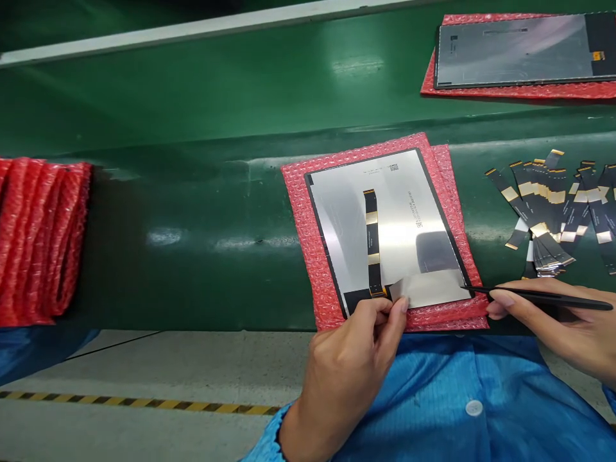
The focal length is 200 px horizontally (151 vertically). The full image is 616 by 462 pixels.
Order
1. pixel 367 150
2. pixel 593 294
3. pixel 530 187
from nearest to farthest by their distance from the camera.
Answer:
pixel 593 294 → pixel 530 187 → pixel 367 150

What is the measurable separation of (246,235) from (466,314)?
0.992 feet

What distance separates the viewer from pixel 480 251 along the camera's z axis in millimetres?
171

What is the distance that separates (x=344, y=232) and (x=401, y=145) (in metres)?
0.158

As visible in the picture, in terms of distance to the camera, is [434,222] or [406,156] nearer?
[434,222]

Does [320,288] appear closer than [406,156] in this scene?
No

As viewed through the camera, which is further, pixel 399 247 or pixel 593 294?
pixel 399 247

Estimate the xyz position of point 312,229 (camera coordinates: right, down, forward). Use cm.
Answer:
(0.5, -0.3, 27.1)

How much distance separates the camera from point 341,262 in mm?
244

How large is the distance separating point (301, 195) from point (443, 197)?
176 mm

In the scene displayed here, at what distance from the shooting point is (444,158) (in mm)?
198

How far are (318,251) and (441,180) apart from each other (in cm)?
18.6

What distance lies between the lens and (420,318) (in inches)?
7.49

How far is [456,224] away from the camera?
0.181 meters

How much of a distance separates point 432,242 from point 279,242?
197 mm

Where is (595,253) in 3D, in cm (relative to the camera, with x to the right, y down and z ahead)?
(28.5, 3.4, 10.6)

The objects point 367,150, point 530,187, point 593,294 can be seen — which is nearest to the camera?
point 593,294

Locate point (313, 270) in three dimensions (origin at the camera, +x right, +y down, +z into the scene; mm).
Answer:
(6, 63, 265)

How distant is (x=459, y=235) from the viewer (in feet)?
0.582

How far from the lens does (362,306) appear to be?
0.593ft

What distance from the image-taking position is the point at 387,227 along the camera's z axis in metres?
0.219

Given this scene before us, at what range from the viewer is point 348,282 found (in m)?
0.238

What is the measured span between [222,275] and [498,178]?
387 mm
